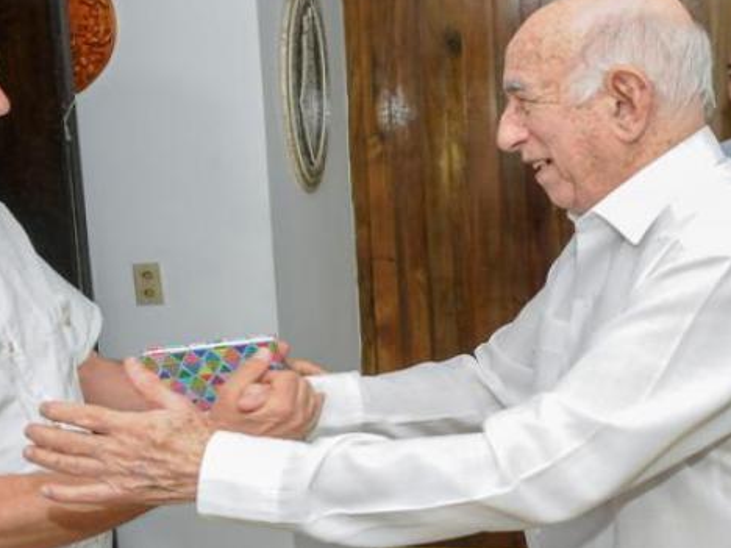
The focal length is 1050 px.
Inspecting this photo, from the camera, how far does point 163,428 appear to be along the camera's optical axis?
1190mm

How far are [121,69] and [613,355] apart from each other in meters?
1.79

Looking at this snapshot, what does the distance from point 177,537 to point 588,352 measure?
72.2 inches

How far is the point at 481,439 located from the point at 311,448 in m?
0.19

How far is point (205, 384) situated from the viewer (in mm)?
1658

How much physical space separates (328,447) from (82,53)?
1.72 metres

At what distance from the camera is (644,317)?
3.67 feet

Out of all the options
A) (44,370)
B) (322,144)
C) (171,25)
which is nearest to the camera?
(44,370)

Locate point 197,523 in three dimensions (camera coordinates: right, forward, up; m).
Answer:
(-0.43, 2.70, -0.65)

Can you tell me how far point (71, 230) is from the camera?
230cm

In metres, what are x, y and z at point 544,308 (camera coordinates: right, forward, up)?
(0.26, 1.58, -0.05)

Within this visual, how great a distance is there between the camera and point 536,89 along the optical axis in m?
1.30

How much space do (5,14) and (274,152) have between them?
734mm

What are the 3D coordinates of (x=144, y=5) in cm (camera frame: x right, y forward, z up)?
(-54, 253, 65)

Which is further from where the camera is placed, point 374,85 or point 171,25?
point 374,85

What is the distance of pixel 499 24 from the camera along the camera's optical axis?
334 centimetres

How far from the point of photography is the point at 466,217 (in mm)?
3479

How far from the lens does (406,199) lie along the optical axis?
11.5 ft

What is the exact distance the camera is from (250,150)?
2.58m

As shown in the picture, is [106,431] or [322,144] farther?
[322,144]

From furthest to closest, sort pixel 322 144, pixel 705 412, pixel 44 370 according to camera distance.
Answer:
pixel 322 144 > pixel 44 370 > pixel 705 412

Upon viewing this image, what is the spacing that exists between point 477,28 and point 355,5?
1.32 feet
